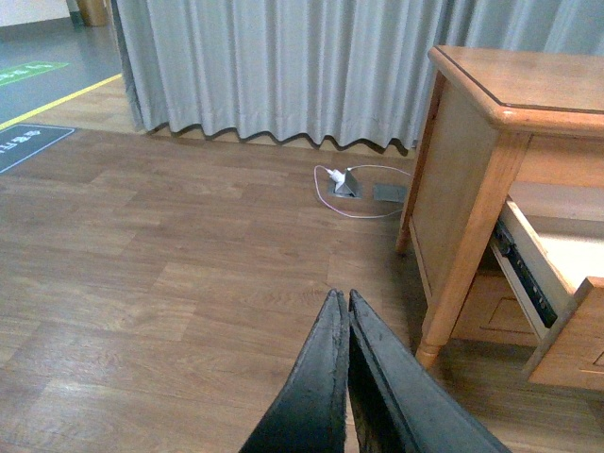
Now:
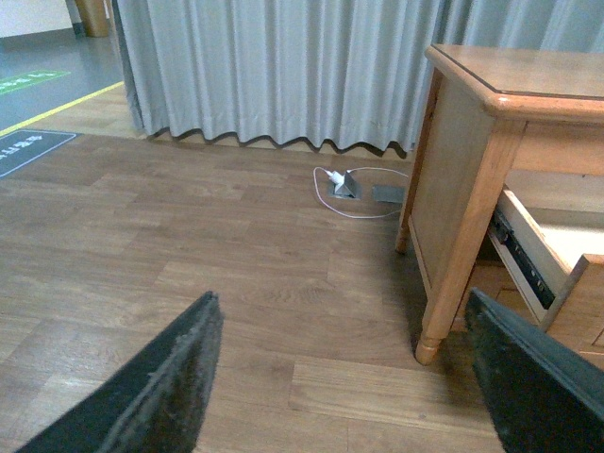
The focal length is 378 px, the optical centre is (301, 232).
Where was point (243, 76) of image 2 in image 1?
[243, 72]
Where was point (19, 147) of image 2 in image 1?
[17, 142]
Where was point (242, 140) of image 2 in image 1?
[242, 136]
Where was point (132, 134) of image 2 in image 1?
[131, 129]
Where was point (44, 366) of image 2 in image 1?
[44, 370]
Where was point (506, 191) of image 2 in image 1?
[509, 202]
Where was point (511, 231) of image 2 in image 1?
[513, 244]
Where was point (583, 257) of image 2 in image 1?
[587, 280]
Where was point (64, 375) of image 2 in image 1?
[64, 379]
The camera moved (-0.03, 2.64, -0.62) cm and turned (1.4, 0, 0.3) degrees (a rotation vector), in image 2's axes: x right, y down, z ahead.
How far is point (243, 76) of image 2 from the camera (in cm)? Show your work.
In image 1: (243, 72)
Lens distortion: small
Corrected for the turn = (243, 72) rotated by (-1.4, 0, -0.3) degrees = (243, 83)
Shift in y = 83 - 76 = 7 px, too small to triangulate
Estimated depth ≈ 146.1 cm
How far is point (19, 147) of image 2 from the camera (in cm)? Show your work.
In image 1: (17, 142)
Lens distortion: small
Corrected for the turn = (17, 142) rotated by (-1.4, 0, -0.3) degrees = (18, 153)
Shift in y = 153 - 147 = 6 px, too small to triangulate
Estimated depth ≈ 151.4 cm
